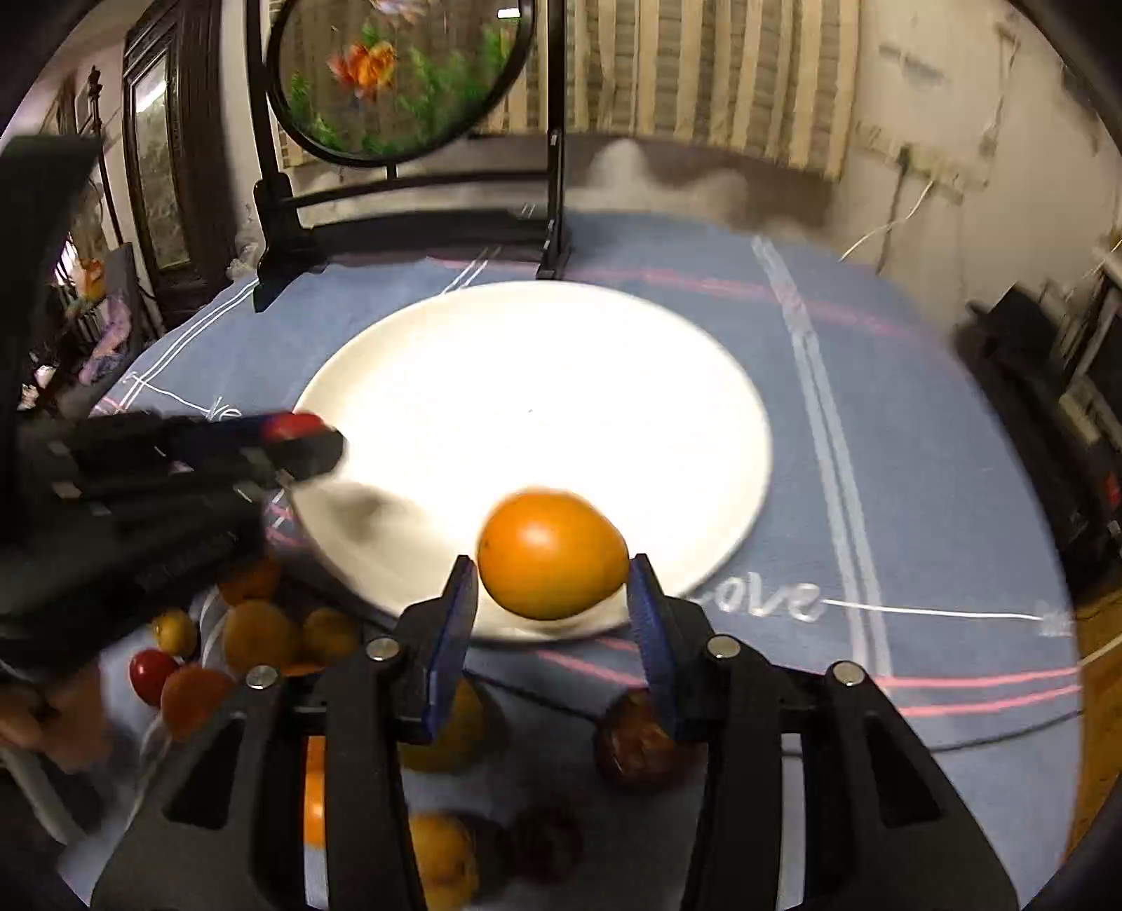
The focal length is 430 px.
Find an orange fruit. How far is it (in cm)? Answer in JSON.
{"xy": [552, 553], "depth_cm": 10.3}
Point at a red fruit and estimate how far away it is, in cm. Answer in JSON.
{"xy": [292, 425], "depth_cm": 14.4}
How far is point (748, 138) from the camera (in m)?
0.58
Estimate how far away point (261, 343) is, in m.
0.33
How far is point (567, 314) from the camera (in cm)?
29.5
